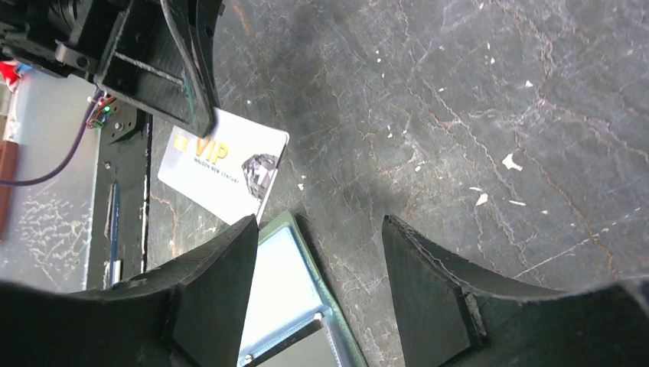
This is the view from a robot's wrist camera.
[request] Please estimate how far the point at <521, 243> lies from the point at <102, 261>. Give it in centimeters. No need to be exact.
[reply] Approximately 43 centimeters.
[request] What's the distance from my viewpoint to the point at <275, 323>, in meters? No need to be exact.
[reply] That's 0.23 meters.
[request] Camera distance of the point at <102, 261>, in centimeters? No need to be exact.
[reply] Estimated at 39 centimeters.
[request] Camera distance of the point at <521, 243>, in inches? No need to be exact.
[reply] The point at <521, 243> sits about 7 inches away.
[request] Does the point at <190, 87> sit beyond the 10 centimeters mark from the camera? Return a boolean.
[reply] true
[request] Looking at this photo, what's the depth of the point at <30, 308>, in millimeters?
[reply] 38 millimeters.
